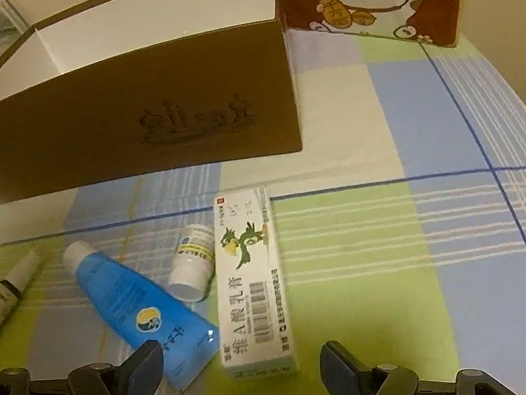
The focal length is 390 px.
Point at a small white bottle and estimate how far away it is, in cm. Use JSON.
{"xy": [193, 262], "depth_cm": 24.7}
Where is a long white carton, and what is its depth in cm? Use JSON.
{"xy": [253, 280], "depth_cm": 22.5}
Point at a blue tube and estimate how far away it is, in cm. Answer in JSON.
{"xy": [143, 306], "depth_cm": 24.4}
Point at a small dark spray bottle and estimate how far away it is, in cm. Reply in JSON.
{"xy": [4, 293], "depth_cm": 27.9}
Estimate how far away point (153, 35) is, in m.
0.448
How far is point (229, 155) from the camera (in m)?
0.320
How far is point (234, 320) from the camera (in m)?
0.212
